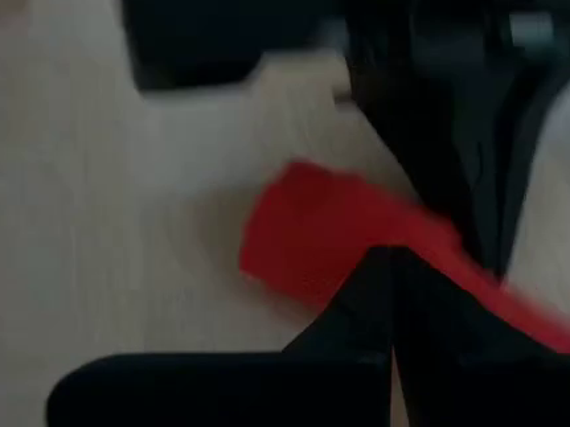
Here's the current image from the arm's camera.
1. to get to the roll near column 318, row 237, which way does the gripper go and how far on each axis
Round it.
2 cm to the left / 0 cm up / 1 cm forward
